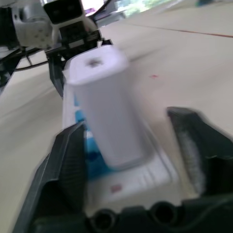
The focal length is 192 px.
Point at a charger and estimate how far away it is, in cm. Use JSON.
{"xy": [108, 111], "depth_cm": 8.0}
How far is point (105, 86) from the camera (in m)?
0.077
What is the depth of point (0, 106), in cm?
35.3
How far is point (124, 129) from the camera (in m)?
0.082
